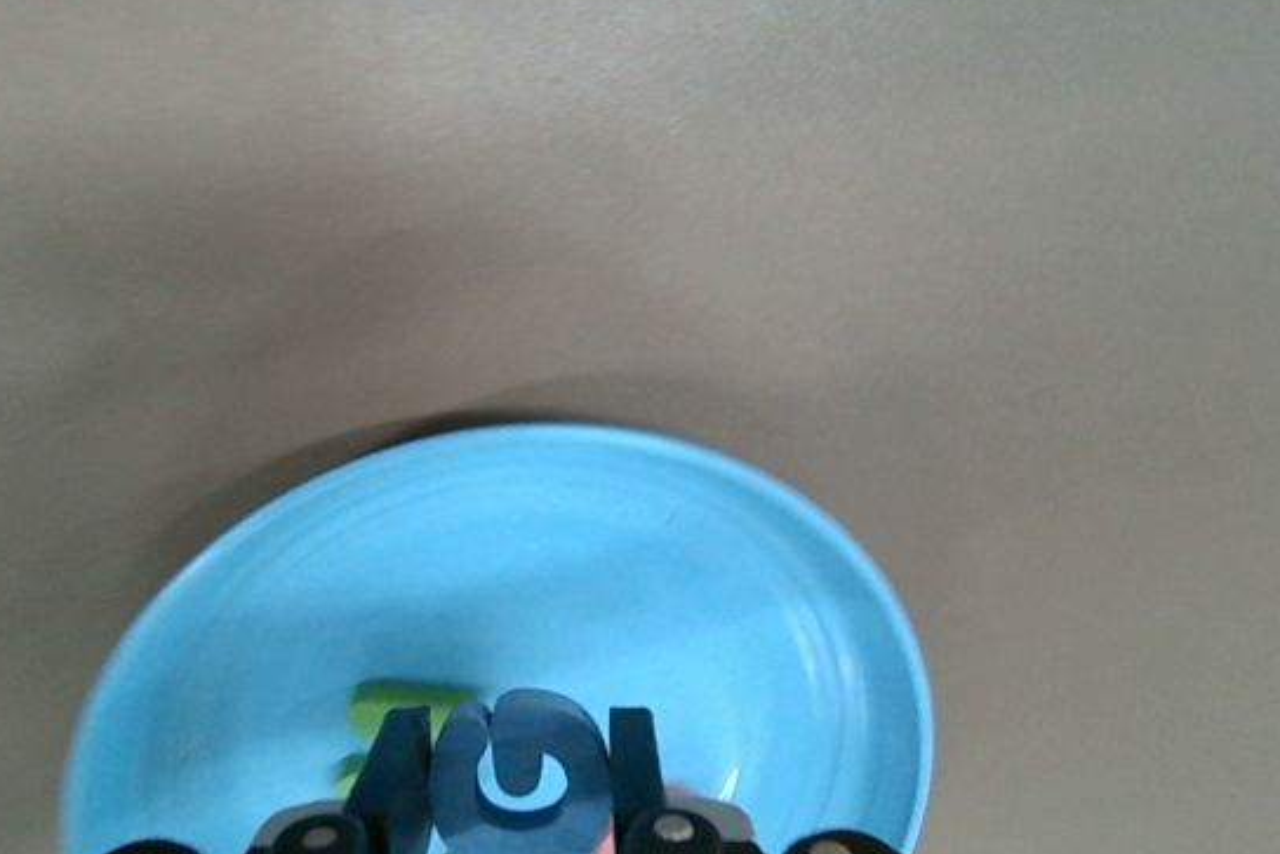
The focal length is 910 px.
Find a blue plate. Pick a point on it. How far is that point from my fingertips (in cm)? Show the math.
Where the fingertips would meet: at (517, 756), depth ≈ 16.4 cm
Blue plate: at (596, 563), depth ≈ 21.5 cm
Ahead = object depth - fingertip depth = 21.5 - 16.4 = 5.1 cm
Right of the fingertips ≈ 1.5 cm
Down from the fingertips ≈ -2.7 cm
Straight-line distance = √(ahead² + right² + down²) = √(5.1² + 1.5² + (-2.7)²) = 6.0 cm
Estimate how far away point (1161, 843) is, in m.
0.278
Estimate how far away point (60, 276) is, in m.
0.181
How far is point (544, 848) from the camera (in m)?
0.142
